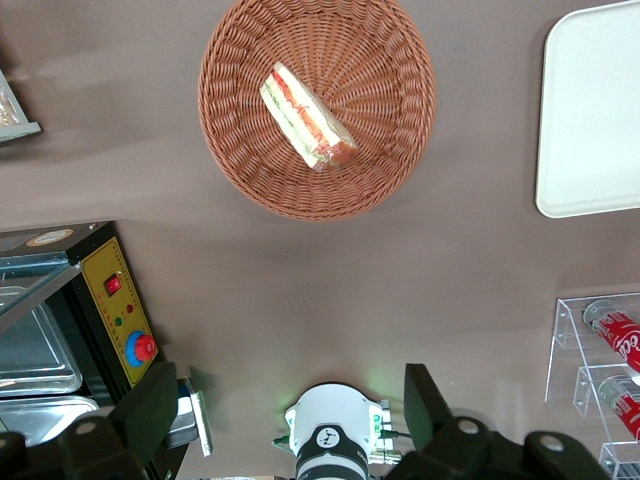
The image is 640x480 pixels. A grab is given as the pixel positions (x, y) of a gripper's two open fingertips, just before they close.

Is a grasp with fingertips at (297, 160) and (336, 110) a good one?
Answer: Yes

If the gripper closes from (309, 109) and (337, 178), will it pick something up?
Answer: No

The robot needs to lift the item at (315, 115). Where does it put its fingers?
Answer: [[280, 144], [330, 100]]

